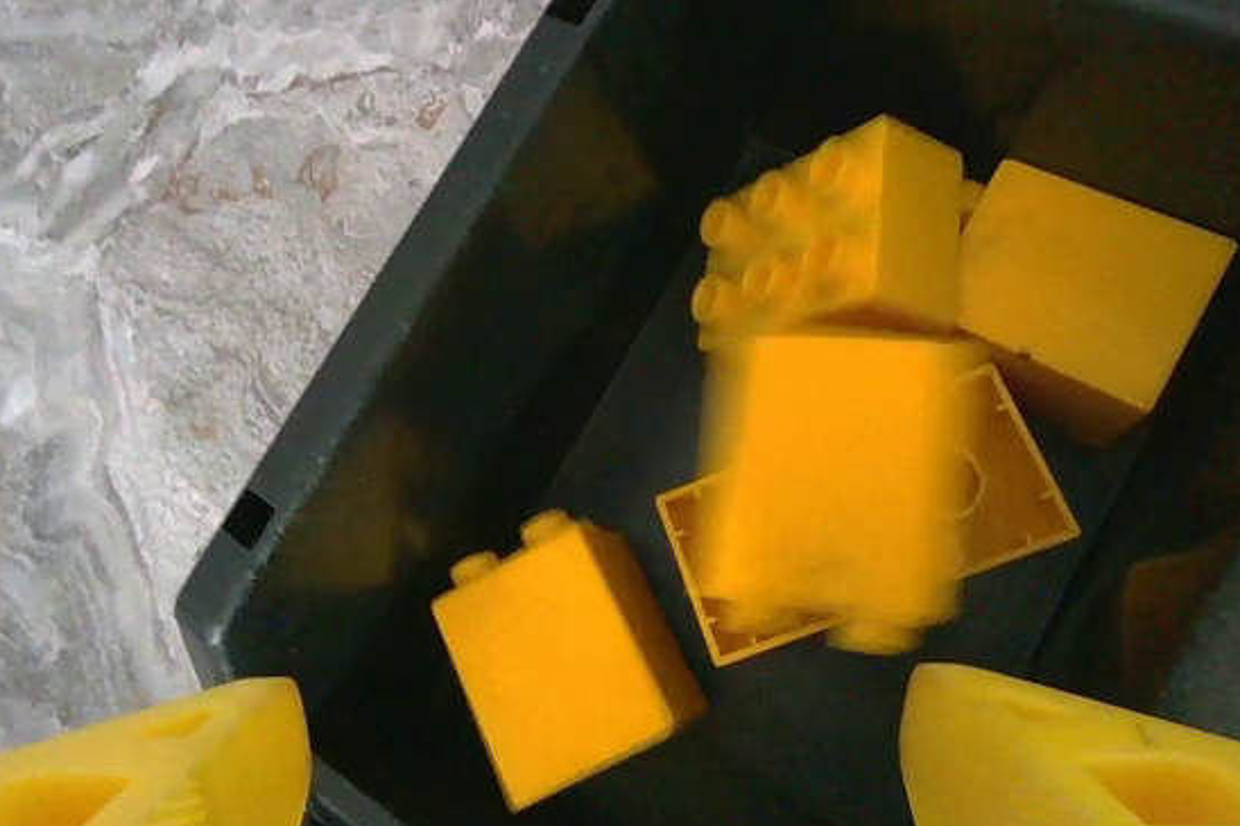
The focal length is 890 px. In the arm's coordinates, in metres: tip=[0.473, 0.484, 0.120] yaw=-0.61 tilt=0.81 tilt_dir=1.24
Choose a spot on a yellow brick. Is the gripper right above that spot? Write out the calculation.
Yellow brick: pixel (575, 680)
Spot straight below the gripper: (733, 699)
Error right in the image ≈ -0.021 m
Error up in the image ≈ 0.005 m
Image right, in the arm's axes = (cos(yaw), sin(yaw)) = (cos(-0.61), sin(-0.61)) = (0.820, -0.573)
Image up, in the arm's axes = (-sin(yaw), cos(yaw)) = (0.573, 0.820)
Move = error right × image right + error up × image up = -0.021 × (0.820, -0.573) + 0.005 × (0.573, 0.820) = (-0.014, 0.016) m
New position = tip + move = (0.473, 0.484) + (-0.014, 0.016) = (0.459, 0.500) m
Distance to move = √((-0.014)² + 0.016²) = 0.021 m
Lined up (within 0.02 m)? 0.021 ≥ 0.02, so no
